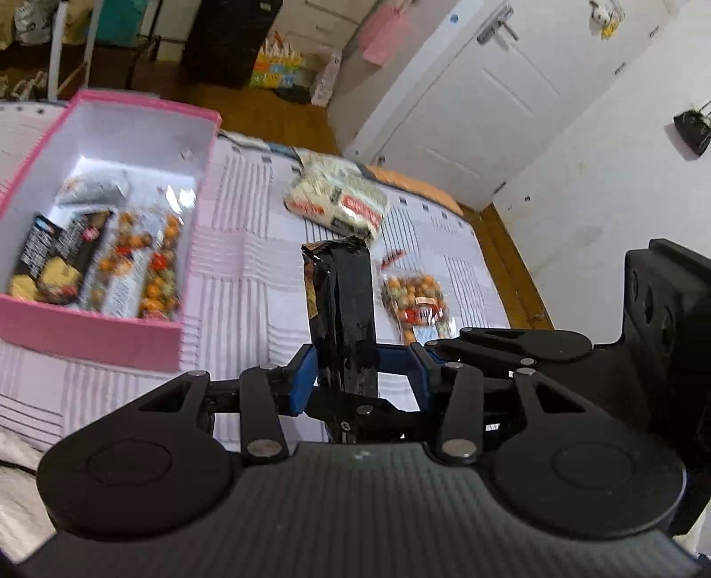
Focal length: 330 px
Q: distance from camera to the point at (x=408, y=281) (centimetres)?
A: ~45.7 cm.
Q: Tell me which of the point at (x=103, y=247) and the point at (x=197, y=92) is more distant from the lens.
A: The point at (x=197, y=92).
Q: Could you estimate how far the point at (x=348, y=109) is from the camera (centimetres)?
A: ~140.9 cm.
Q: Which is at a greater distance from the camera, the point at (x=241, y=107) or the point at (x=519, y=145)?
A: The point at (x=519, y=145).
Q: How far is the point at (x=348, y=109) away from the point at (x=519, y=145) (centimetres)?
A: ~86.9 cm.
